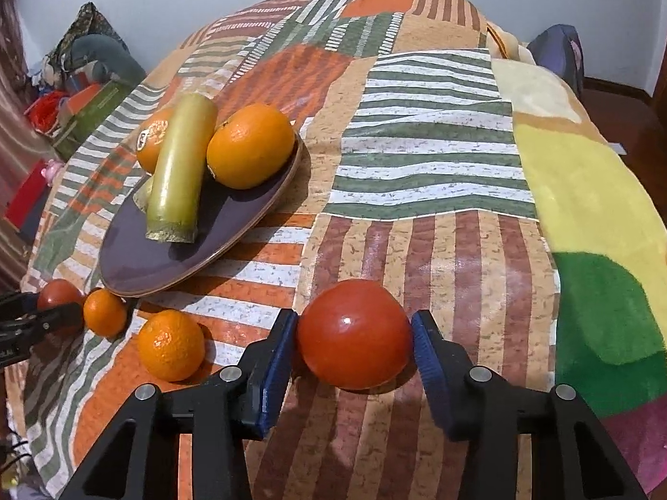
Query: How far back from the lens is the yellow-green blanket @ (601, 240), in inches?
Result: 5.4 inches.
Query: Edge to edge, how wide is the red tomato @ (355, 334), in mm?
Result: 43 millimetres.
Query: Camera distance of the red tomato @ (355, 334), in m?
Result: 0.098 metres.
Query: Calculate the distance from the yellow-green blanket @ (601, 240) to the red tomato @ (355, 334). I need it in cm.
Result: 16.2 centimetres.
